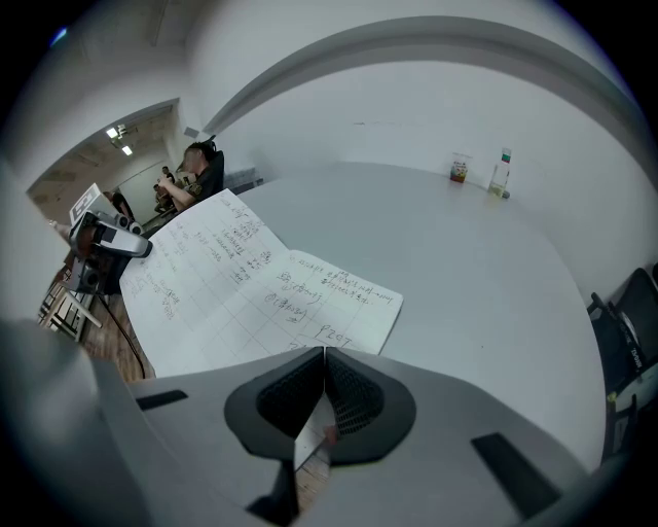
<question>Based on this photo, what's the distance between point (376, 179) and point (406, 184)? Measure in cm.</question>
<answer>10.0 centimetres</answer>
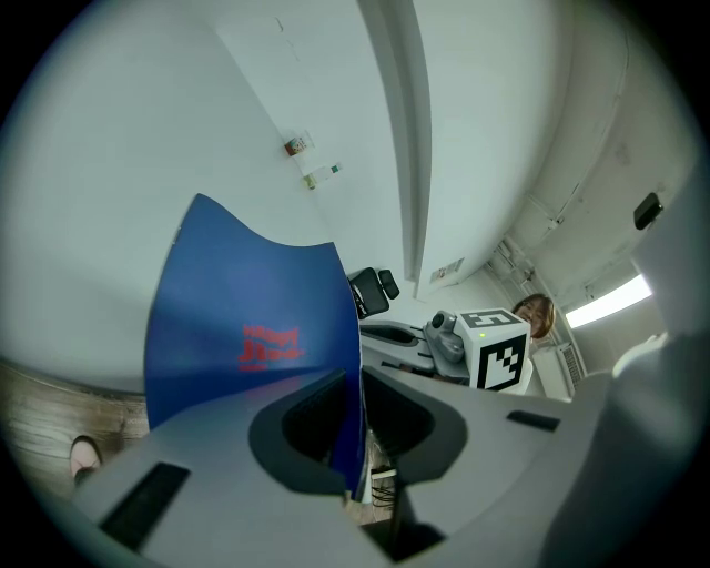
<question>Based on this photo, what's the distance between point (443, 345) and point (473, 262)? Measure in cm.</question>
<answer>290.5 centimetres</answer>
